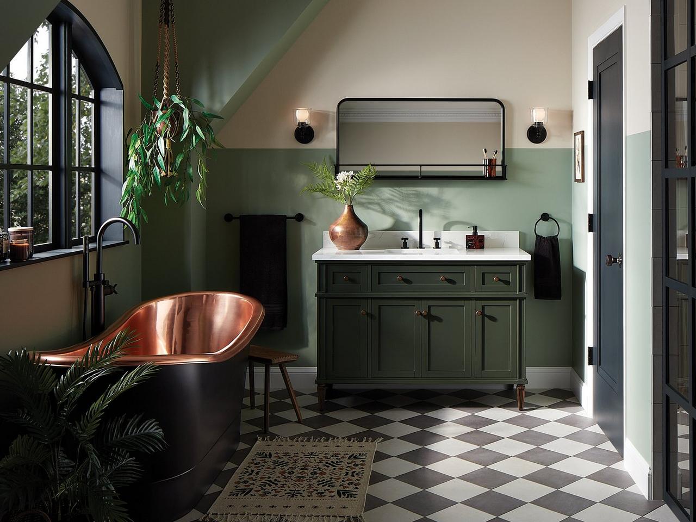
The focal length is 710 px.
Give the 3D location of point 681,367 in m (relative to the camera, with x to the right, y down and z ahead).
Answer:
(1.16, 0.37, 2.49)

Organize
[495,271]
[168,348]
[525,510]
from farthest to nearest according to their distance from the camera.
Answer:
[495,271]
[168,348]
[525,510]

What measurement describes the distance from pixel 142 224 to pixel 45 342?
136 cm

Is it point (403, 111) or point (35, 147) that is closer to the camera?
point (35, 147)

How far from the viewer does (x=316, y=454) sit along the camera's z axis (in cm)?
344

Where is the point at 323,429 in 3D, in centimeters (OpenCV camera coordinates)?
(-13, 92, 385)

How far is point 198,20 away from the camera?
422cm

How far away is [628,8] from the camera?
10.4 feet

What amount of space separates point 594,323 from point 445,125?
157cm

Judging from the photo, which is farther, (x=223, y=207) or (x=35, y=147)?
(x=223, y=207)

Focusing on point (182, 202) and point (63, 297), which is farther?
point (182, 202)

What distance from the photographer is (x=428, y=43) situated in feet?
14.9

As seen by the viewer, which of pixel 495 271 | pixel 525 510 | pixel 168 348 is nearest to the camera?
pixel 525 510

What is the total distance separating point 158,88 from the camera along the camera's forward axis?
4.14 m

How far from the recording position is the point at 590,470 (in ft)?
10.6

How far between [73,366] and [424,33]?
10.5 feet

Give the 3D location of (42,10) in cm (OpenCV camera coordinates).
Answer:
(-79, -65, 183)

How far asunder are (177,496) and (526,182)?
2.98 meters

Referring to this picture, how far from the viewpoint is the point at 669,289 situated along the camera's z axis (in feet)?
8.60

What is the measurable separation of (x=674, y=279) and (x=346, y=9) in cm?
284

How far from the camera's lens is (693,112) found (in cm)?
237

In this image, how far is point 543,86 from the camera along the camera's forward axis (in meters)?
4.52

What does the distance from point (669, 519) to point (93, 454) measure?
6.90 ft
